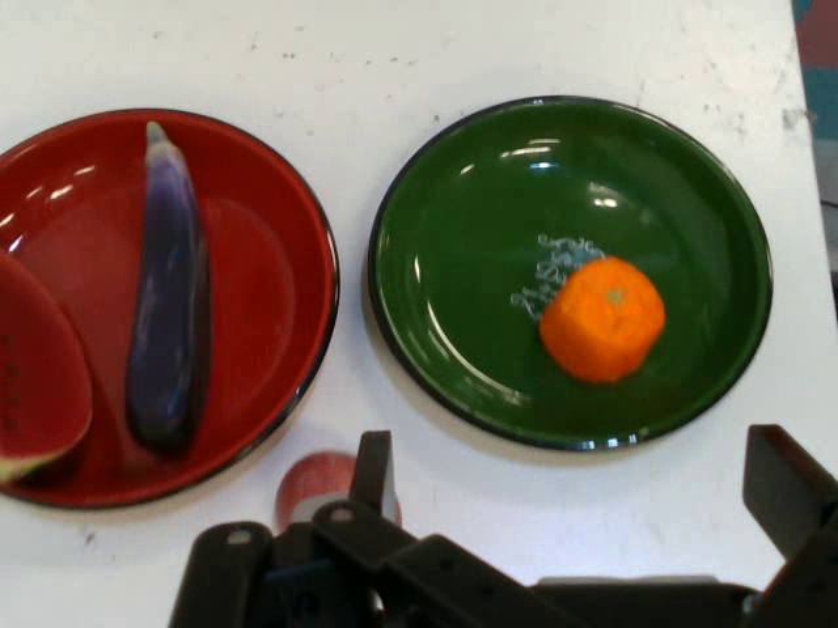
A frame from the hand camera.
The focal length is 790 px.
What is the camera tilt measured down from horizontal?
roughly 67 deg

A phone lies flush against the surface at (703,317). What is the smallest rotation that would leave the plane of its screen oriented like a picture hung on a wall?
roughly 67 deg

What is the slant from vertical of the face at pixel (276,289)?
roughly 84 deg

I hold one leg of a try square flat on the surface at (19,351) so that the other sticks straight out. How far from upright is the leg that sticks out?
roughly 64 deg

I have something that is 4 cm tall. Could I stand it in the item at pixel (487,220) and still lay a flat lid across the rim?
no

